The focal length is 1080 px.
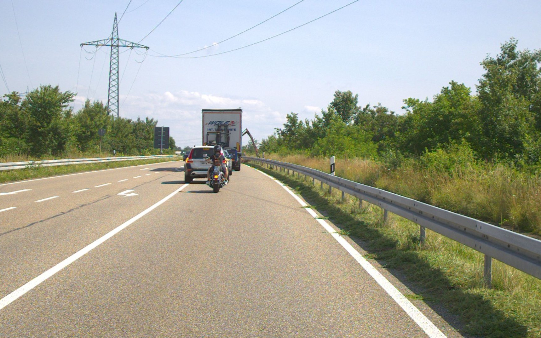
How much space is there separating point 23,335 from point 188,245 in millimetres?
7632

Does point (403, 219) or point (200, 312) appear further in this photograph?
point (403, 219)

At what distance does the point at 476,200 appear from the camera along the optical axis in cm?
2773

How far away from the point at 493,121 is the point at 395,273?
2883cm

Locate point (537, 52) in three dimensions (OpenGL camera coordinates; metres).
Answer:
(14.07, 6.12, -57.08)

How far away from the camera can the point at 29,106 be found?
3025 inches

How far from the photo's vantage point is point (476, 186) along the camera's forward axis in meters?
27.7

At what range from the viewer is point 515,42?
187 ft

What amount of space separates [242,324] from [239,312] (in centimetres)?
70

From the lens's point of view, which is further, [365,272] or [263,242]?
[263,242]

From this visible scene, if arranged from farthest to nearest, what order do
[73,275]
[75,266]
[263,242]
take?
[263,242] > [75,266] > [73,275]

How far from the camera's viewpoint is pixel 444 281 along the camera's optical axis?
449 inches

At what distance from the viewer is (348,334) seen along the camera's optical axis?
859cm

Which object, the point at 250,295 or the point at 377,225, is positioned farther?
the point at 377,225

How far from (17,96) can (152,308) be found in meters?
70.2

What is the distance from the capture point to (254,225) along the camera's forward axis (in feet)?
64.2

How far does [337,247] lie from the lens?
1574 centimetres

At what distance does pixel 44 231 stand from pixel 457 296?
9.47 m

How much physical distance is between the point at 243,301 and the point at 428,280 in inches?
97.2

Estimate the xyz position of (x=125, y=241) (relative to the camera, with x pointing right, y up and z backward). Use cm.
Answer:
(-221, -110, -1643)

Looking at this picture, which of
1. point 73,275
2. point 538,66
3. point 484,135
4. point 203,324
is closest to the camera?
point 203,324

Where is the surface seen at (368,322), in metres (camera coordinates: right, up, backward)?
(0.84, -1.31, -9.26)

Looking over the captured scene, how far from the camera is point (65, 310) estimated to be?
9693mm
